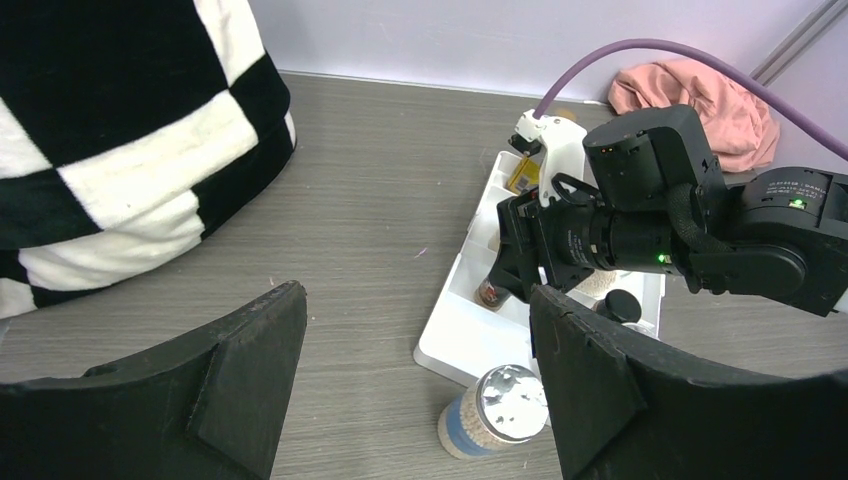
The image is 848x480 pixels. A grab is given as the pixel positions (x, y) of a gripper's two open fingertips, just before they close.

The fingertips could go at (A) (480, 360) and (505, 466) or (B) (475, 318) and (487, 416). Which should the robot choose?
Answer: A

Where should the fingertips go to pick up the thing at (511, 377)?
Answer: [[477, 364], [516, 462]]

